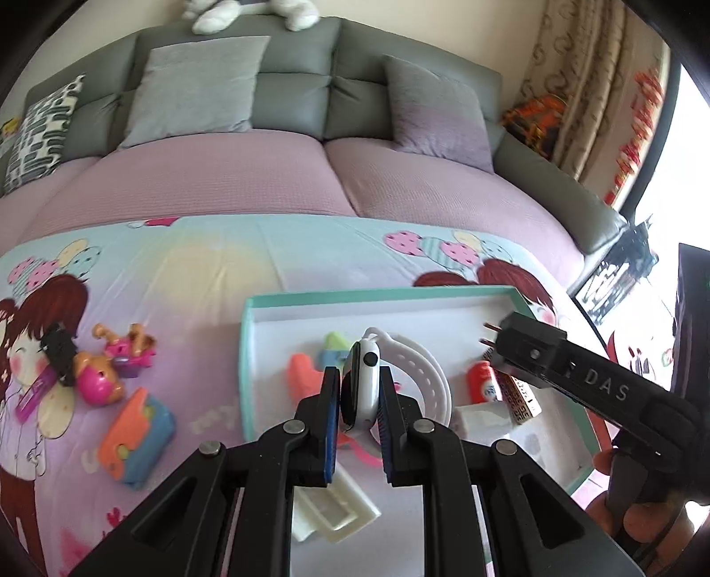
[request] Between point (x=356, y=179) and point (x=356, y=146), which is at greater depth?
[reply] point (x=356, y=146)
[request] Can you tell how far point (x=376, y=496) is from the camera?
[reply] 14.8cm
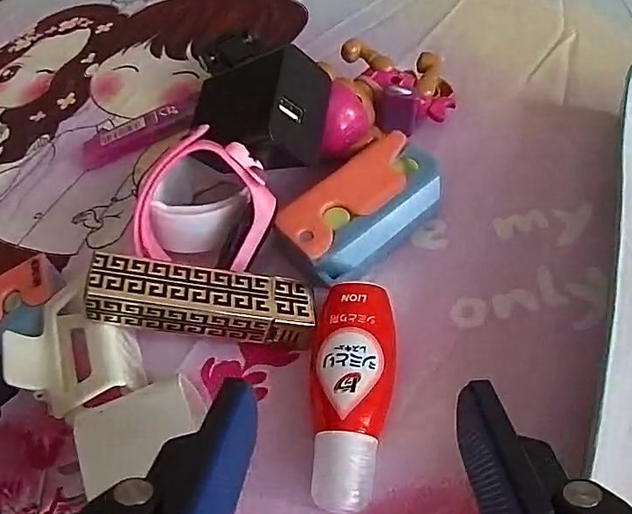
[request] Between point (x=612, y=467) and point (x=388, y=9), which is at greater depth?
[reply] point (x=388, y=9)
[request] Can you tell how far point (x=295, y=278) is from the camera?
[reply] 21.0cm
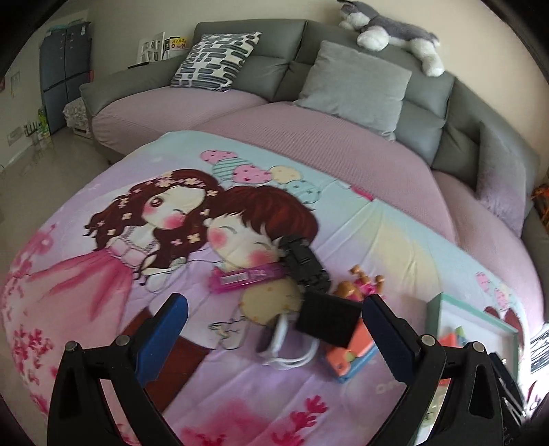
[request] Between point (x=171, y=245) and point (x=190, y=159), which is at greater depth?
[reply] point (x=190, y=159)
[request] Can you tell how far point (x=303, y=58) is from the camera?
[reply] 75.7cm
